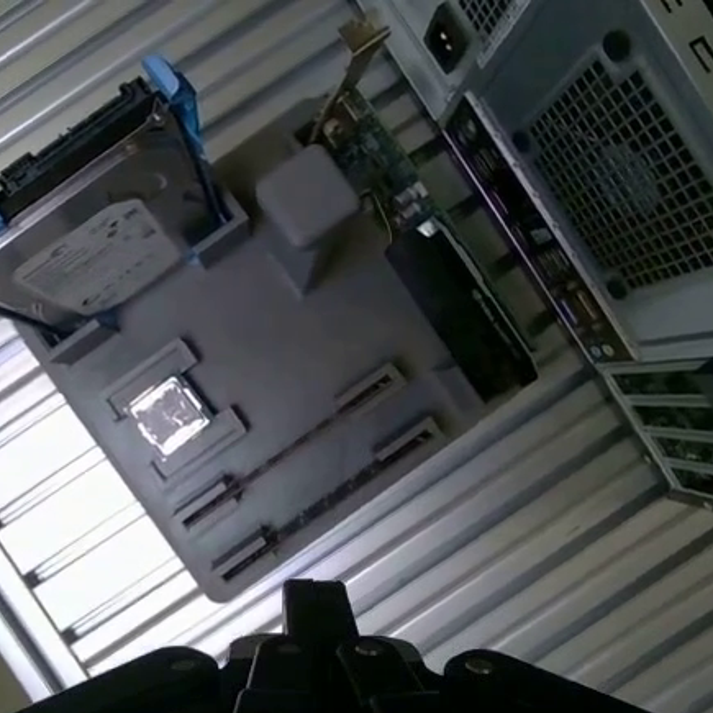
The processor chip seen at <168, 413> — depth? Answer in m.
roughly 0.355 m
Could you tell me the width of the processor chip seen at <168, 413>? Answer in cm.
roughly 3.7 cm
